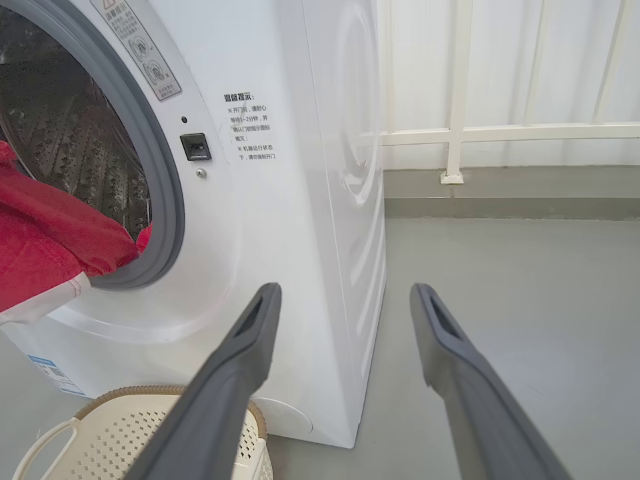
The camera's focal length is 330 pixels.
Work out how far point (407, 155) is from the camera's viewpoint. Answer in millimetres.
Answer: About 1051 millimetres
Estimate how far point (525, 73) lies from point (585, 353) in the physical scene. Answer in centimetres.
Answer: About 74.5 centimetres
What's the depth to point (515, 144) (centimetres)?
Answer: About 97.9 centimetres
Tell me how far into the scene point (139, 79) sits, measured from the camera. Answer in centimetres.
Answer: About 24.9 centimetres
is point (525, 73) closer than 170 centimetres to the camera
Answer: Yes
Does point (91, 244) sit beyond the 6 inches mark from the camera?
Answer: Yes
